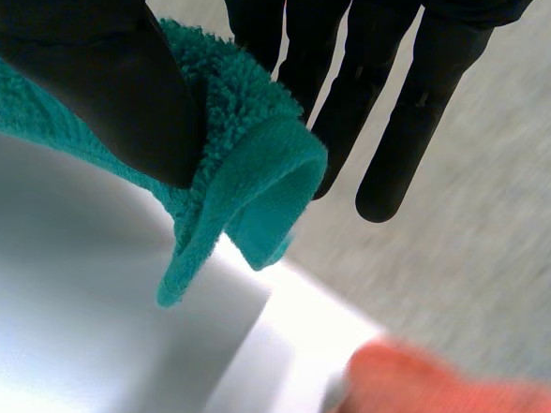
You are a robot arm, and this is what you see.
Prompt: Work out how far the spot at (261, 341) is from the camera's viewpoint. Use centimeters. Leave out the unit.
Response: 41.8

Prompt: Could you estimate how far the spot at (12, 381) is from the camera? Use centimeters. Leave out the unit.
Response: 23.9

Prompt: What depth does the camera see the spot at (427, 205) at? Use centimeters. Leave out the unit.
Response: 53.6

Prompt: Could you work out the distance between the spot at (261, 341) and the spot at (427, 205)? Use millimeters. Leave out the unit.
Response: 304

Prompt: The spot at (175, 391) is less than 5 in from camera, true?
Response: no

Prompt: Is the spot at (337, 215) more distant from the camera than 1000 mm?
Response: no

